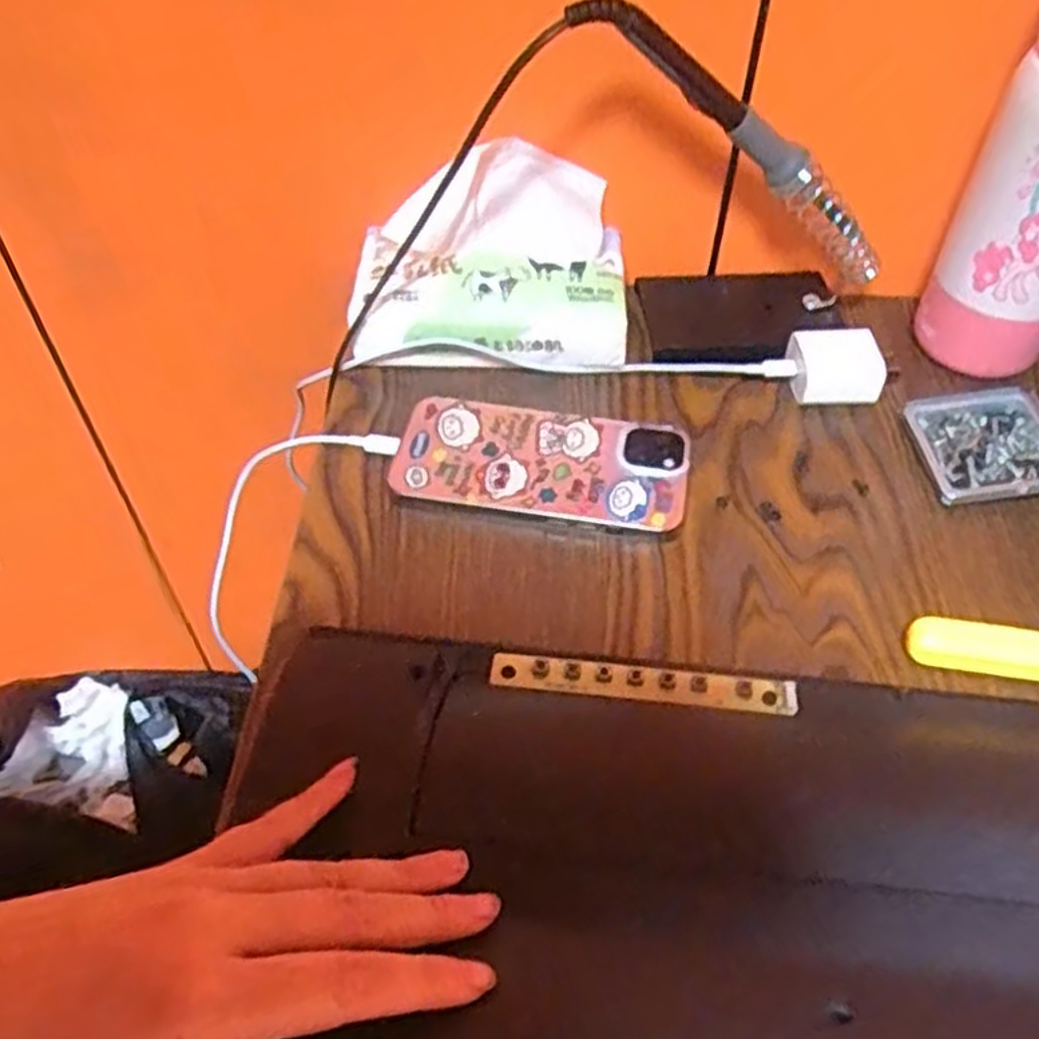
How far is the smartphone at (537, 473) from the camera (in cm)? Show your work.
Edge pixels: (398, 445), (687, 484)
Real size across the view ≈ 14.5 cm
Size in the image = √((687 − 398)² + (484 − 445)²) = 292 px
Focal length ≈ 900 px
Distance = focal length × real size / size in the image = 900 × 14.5 / 292 = 44.7 cm
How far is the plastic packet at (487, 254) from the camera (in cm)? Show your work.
Edge pixels: (356, 269), (624, 269)
Real size across the view ≈ 14.6 cm
Size in the image = 624 − 356 = 268 px
Distance = focal length × real size / size in the image = 900 × 14.6 / 268 = 49.0 cm
